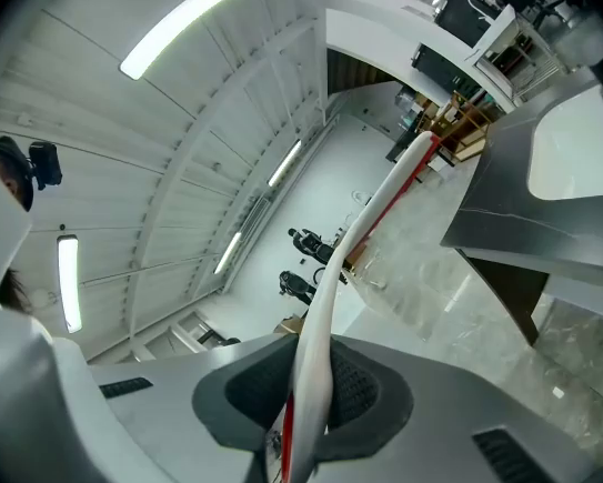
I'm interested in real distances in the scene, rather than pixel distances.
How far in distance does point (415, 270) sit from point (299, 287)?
8.095 ft

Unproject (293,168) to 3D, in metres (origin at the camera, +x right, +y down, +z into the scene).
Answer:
(-0.219, -2.022, 4.475)

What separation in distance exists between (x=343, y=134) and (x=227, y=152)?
3.555 m

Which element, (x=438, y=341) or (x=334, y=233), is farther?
(x=334, y=233)

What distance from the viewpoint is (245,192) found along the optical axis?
11.071ft

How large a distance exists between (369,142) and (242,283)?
563.9 cm

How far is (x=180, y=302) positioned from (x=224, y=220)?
2.282 m

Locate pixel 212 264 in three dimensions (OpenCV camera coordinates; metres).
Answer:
(-2.125, 0.537, 3.752)

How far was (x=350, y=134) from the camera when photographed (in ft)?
14.391

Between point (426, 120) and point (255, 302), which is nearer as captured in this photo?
point (426, 120)

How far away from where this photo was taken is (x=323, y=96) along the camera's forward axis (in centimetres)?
310.0

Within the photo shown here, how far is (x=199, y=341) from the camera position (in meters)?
3.134

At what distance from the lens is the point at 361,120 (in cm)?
429.9

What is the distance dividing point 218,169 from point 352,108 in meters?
4.443

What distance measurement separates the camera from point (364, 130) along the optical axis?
431.6 cm

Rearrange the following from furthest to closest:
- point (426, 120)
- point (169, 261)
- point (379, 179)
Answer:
point (379, 179)
point (169, 261)
point (426, 120)

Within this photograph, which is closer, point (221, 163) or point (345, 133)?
point (221, 163)

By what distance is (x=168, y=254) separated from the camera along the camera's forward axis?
8.063 feet

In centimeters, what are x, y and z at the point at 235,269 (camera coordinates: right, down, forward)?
(-193.4, 80.2, 475.1)

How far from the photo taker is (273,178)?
3511 millimetres

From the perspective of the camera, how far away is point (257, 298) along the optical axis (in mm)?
4916

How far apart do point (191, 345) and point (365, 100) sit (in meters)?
7.945

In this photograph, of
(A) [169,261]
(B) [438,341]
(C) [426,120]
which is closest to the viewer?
(B) [438,341]
